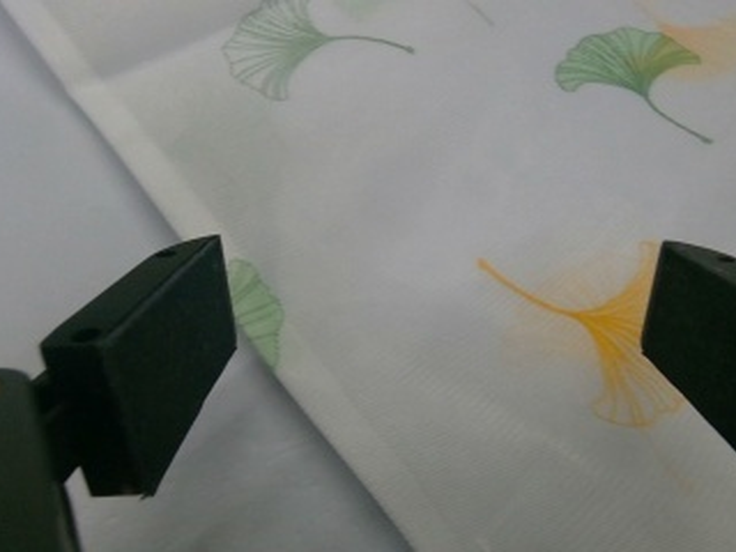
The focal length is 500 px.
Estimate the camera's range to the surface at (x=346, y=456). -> approximately 4.6 in
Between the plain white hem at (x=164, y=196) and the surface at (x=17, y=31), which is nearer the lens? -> the plain white hem at (x=164, y=196)
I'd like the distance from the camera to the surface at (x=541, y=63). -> approximately 6.8 in
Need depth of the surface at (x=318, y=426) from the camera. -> approximately 4.7 in
